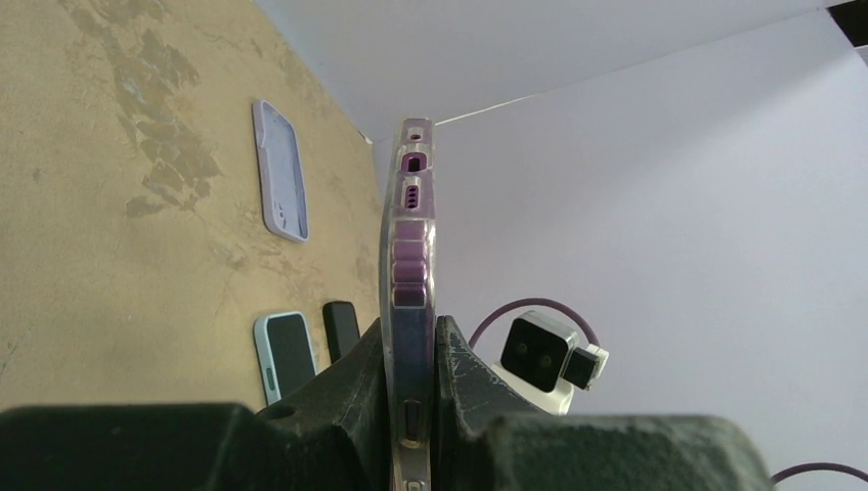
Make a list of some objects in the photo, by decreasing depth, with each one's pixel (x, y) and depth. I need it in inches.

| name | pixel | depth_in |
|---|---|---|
| black rectangular object | [341, 326] | 20.7 |
| light purple phone case | [284, 201] | 18.8 |
| light blue smartphone | [286, 356] | 15.5 |
| black rectangular object | [532, 353] | 11.6 |
| black rectangular object | [579, 369] | 11.1 |

